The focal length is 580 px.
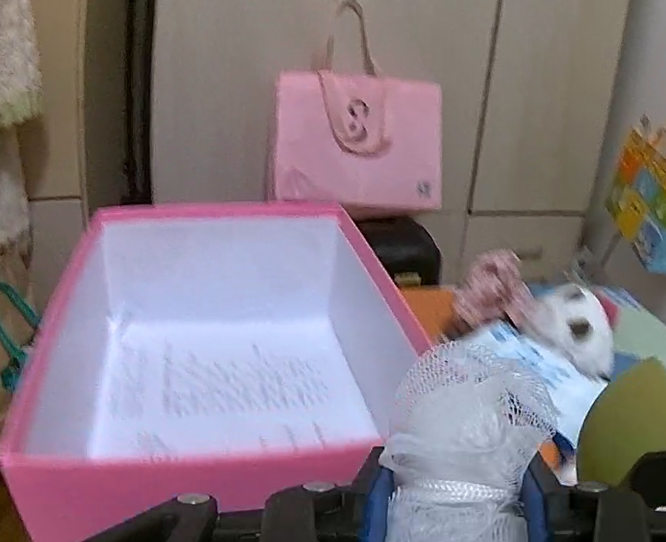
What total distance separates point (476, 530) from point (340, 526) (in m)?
0.036

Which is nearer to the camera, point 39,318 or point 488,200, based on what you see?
point 39,318

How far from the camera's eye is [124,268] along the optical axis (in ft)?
1.504

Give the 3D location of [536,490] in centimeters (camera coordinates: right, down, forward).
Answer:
(4.3, 4.8, 11.3)

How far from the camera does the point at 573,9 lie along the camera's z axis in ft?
3.712

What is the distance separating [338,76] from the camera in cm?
105.8

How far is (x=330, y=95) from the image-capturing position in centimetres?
105.1

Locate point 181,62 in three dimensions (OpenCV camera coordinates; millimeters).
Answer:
(-300, -397, 1030)

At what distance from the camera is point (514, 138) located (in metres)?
1.243

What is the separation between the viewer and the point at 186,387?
413 millimetres

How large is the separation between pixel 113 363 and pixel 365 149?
728 mm

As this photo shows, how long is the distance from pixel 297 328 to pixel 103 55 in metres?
0.984

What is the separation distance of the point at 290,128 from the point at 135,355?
678mm

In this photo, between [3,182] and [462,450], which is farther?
[3,182]

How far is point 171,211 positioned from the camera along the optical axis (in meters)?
0.452

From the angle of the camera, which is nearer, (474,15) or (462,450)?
(462,450)

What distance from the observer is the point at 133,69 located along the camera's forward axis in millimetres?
1247
